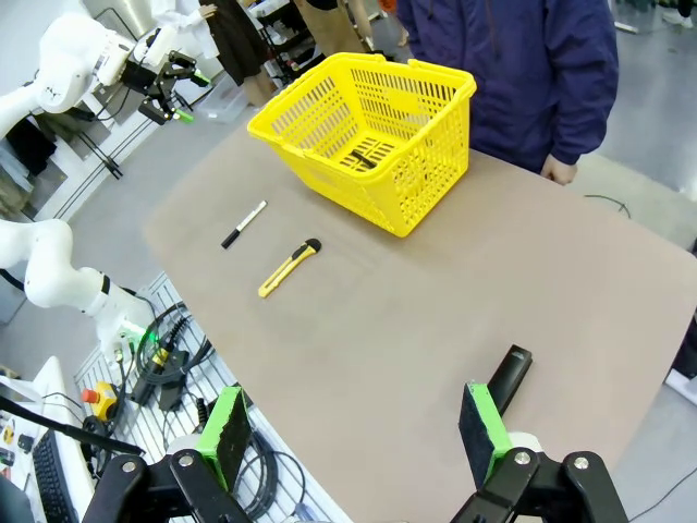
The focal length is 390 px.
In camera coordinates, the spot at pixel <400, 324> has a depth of 57.7 centimetres.
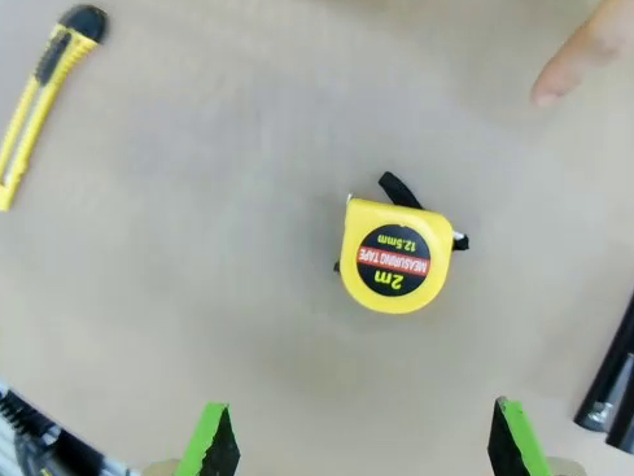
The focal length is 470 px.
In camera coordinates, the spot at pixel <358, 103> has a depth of 25.7 centimetres.
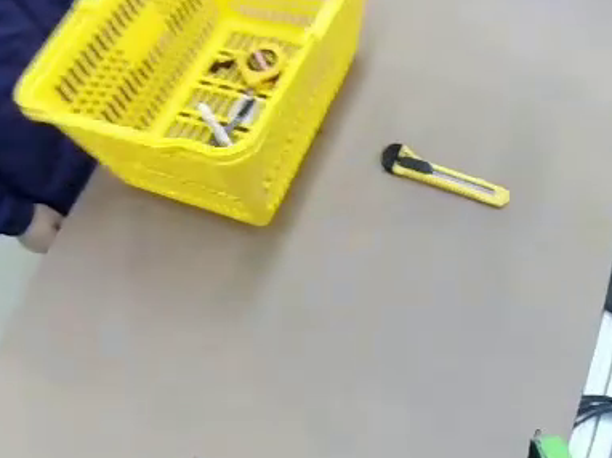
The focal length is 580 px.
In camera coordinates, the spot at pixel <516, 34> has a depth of 71.1 centimetres.
